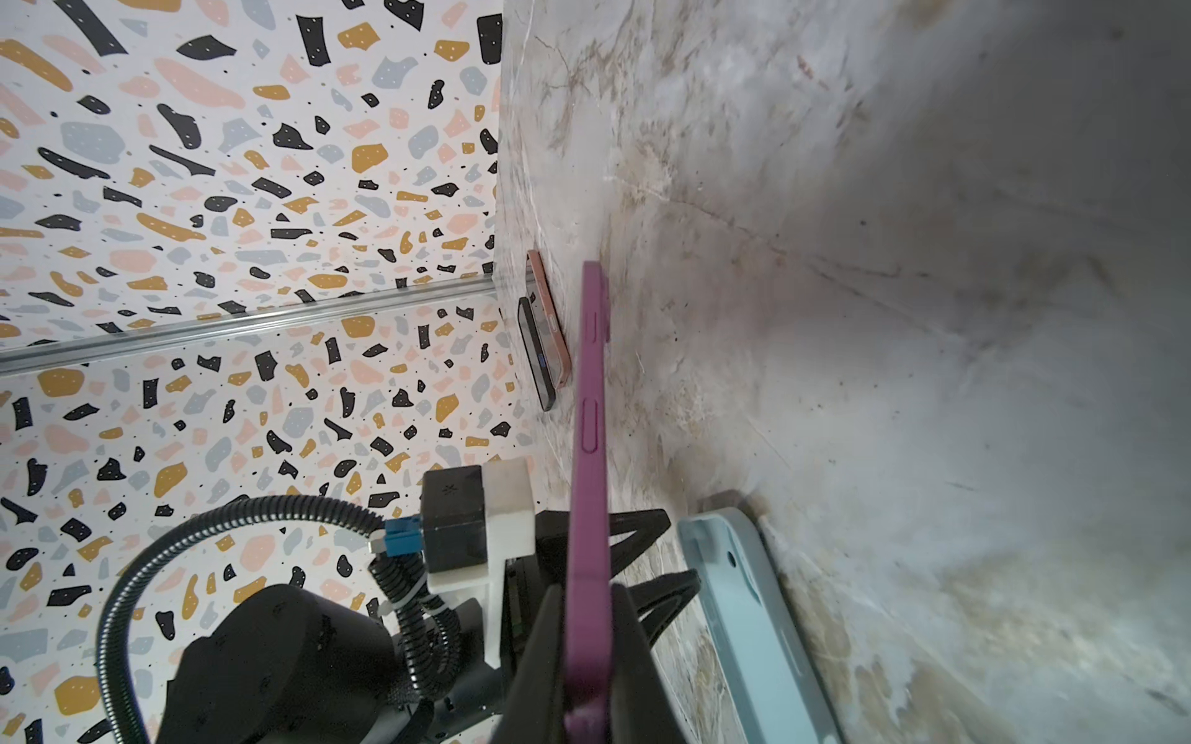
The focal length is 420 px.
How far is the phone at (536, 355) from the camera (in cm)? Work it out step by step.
True size ≈ 15.0 cm
Opposite edges: (521, 298), (550, 407)
Size in the image = √((550 - 521)² + (407 - 298)²) = 113 px
Depth = focal length × true size / size in the image = 420 × 15.0 / 113 = 55.8 cm
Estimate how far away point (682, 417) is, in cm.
24.2
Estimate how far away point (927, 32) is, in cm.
9.6
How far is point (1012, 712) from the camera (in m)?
0.107
